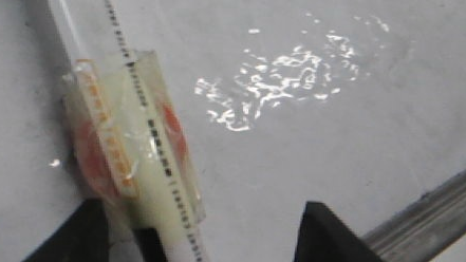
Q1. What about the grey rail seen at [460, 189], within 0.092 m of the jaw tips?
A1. Nope

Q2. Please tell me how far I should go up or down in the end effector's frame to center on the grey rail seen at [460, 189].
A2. 0.045 m down

